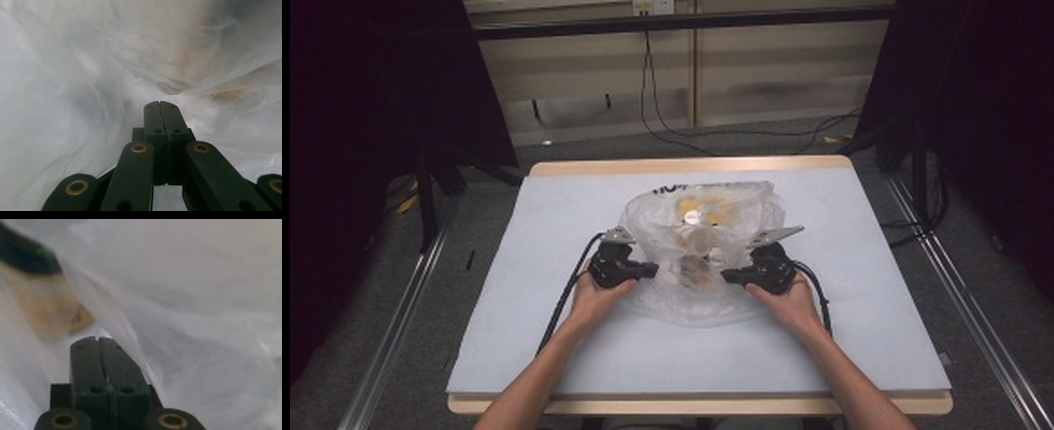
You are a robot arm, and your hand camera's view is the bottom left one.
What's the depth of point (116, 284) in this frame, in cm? Roughly 19.2 centimeters
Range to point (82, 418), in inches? Roughly 2.7 inches
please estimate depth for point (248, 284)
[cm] Roughly 19.9 centimeters
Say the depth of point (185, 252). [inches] Roughly 7.7 inches
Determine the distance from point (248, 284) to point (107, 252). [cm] Roughly 7.7 centimeters
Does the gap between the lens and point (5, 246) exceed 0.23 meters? No
